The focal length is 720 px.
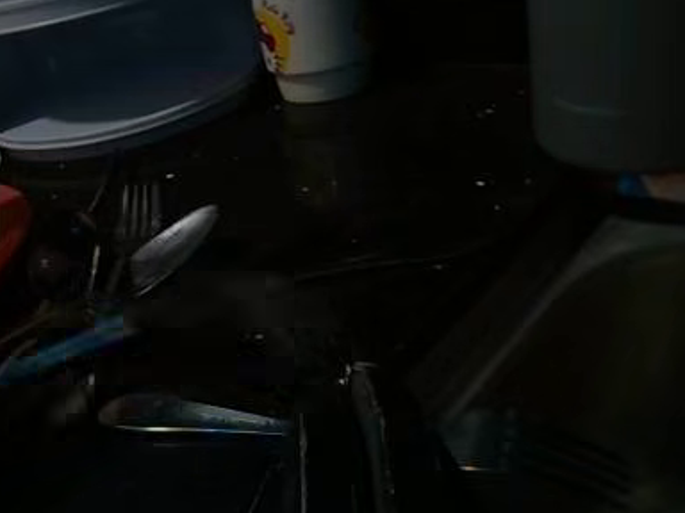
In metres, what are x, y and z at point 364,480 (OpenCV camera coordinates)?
(0.002, 0.024, 0.076)

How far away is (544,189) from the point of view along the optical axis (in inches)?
13.37

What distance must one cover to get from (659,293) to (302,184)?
0.613ft

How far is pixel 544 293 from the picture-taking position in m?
0.319

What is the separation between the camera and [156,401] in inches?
9.74

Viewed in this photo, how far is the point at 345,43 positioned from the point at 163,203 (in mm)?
171

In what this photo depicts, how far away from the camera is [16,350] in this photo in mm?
285

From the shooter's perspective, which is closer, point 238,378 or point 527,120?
point 238,378

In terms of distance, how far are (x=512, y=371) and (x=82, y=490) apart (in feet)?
0.562

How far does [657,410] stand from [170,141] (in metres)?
0.347

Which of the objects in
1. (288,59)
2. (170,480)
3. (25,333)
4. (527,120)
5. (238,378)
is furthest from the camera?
(288,59)

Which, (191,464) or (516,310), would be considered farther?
(516,310)

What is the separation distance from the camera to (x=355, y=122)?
0.460m

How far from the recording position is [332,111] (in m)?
0.484

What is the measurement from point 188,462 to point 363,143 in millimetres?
252

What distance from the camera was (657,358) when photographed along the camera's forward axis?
0.348m

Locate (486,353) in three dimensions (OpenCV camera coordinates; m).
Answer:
(0.056, 0.038, 0.286)

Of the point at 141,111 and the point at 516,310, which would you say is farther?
the point at 141,111

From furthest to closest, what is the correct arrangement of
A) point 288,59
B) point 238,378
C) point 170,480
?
point 288,59 > point 238,378 > point 170,480

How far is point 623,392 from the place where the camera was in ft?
1.146

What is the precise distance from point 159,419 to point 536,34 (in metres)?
0.246

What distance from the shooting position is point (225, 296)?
0.981 ft

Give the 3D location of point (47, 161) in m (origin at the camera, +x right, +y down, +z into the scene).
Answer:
(-0.220, -0.072, 0.518)
